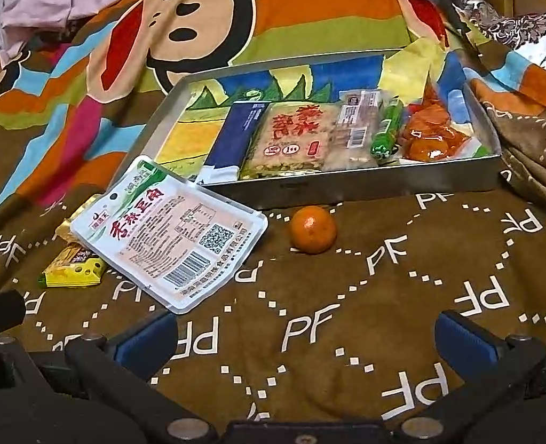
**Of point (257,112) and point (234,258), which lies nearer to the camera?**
Point (234,258)

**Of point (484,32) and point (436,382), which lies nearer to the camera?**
Point (436,382)

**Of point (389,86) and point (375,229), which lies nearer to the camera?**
Point (375,229)

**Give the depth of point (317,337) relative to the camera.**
201 millimetres

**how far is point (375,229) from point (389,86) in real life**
256 millimetres

